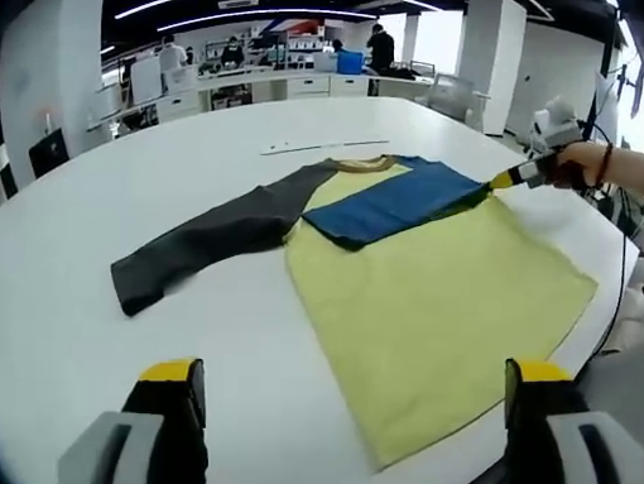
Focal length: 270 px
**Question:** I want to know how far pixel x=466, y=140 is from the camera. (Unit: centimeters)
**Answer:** approx. 65.4 centimeters

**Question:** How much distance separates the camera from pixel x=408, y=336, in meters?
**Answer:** approx. 0.205 meters

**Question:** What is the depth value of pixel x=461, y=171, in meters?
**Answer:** approx. 0.470 meters

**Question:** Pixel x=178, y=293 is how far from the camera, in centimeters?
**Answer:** approx. 24.1 centimeters

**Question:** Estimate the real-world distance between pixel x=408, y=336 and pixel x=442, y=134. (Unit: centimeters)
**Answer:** approx. 67.1 centimeters

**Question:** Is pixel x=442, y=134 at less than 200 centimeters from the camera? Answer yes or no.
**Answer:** yes

